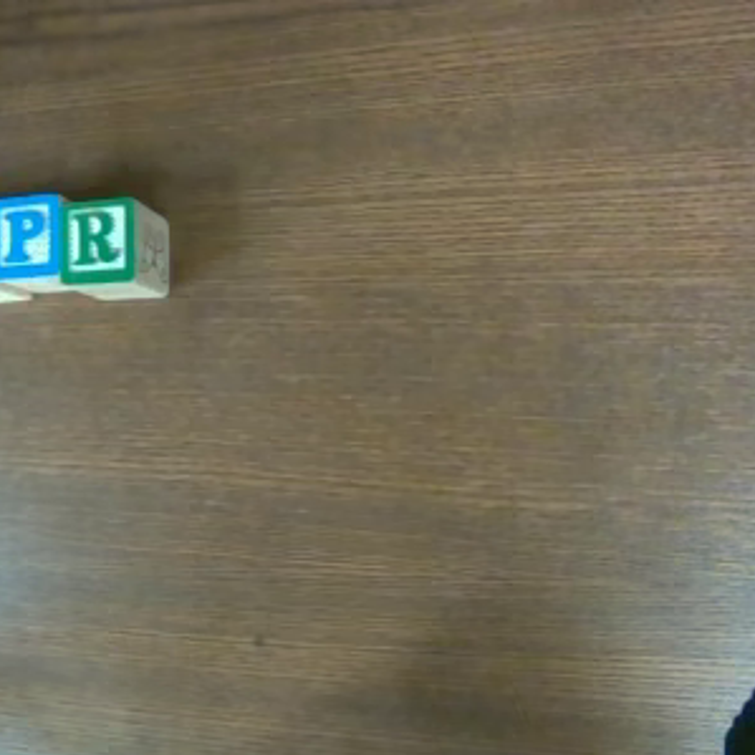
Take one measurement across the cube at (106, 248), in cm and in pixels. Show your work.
Actual span ~ 3.7 cm
Edges: (66, 248), (167, 248)
Apparent span = 167 - 66 = 101 px
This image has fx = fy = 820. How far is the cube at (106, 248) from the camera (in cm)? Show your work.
Depth = focal length * actual span / apparent span = 820 * 3.7 / 101 = 30.0 cm
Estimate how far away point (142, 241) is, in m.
0.30
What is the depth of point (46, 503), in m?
0.34
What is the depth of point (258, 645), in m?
0.31
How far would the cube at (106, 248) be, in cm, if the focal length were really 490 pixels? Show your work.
Depth = focal length * actual span / apparent span = 490 * 3.7 / 101 = 18.0 cm
